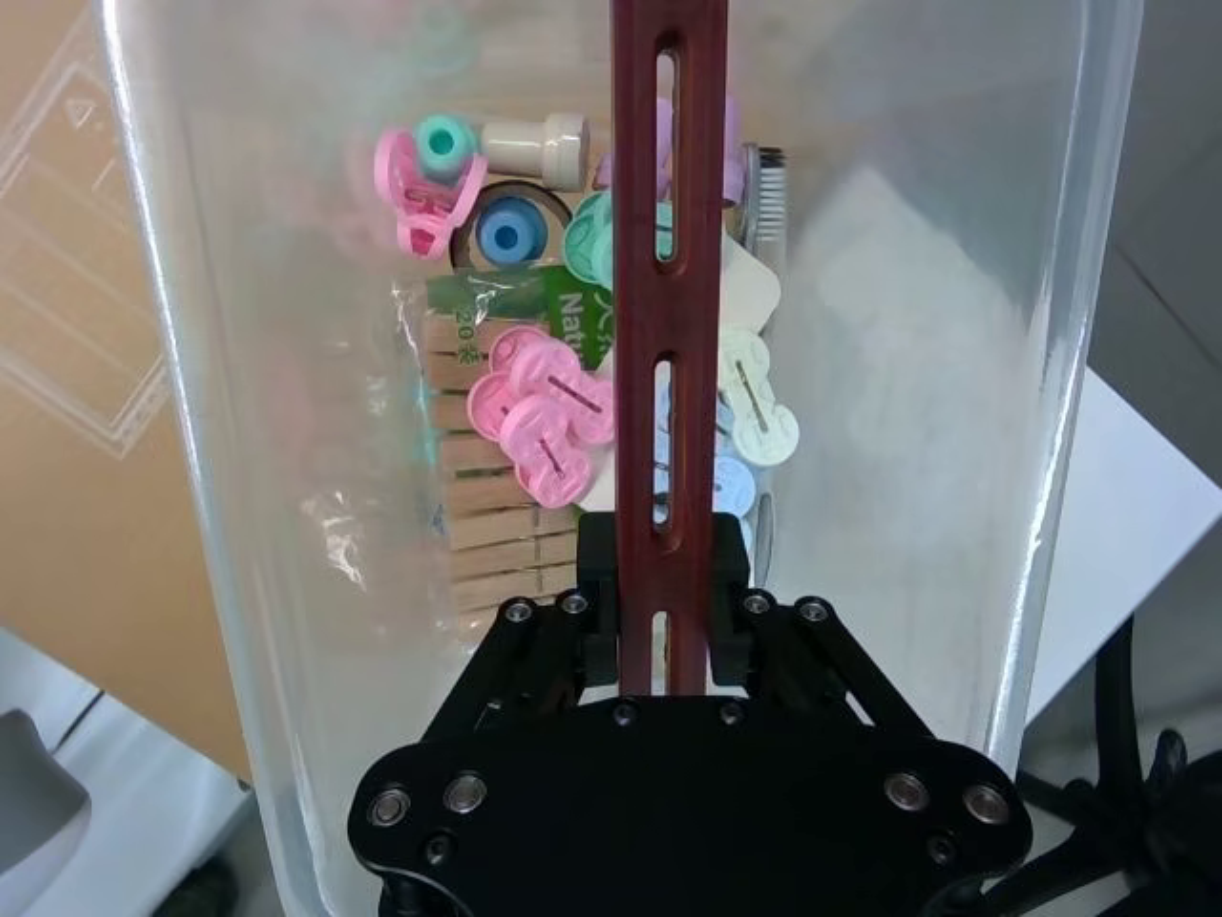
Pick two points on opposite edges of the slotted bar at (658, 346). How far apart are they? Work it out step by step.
Actual size ≈ 2.0 cm
Edges: (617, 346), (716, 346)
Size in the image = 716 − 617 = 99 px
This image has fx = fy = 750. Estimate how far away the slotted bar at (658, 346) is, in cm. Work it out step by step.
Distance from the camera = focal length × actual size / size in the image = 750 × 2.0 / 99 = 15.2 cm
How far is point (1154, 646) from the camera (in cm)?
102.3
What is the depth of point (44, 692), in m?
0.594
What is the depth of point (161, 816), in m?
0.738
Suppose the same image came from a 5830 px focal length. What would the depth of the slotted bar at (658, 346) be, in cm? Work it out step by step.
Distance from the camera = focal length × actual size / size in the image = 5830 × 2.0 / 99 = 117.8 cm
